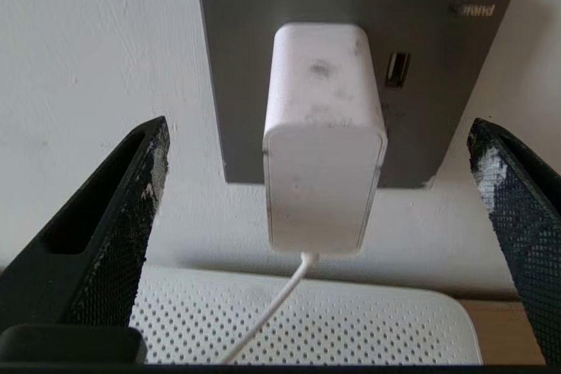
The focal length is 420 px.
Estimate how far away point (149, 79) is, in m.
0.154
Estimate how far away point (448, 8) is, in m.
0.121
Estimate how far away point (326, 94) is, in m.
0.104
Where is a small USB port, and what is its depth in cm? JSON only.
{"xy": [399, 58], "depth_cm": 13.4}
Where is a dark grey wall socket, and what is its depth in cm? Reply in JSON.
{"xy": [427, 18], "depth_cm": 12.4}
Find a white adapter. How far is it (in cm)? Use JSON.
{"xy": [325, 132], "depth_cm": 9.9}
